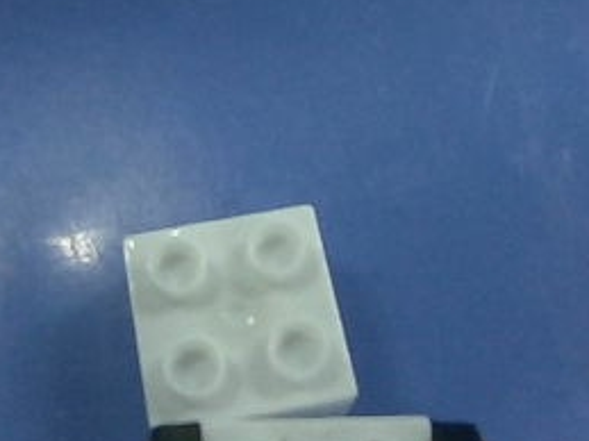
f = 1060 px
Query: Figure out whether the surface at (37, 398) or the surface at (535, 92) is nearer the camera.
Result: the surface at (37, 398)
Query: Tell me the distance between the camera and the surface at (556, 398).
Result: 18.9 centimeters
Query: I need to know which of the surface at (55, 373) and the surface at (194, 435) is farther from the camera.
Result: the surface at (55, 373)
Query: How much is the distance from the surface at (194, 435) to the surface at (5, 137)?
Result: 7.7 centimeters
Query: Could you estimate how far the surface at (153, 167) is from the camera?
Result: 20.0 centimeters
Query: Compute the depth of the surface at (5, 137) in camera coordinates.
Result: 20.0 centimeters
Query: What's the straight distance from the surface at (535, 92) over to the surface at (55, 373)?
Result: 10.7 centimeters
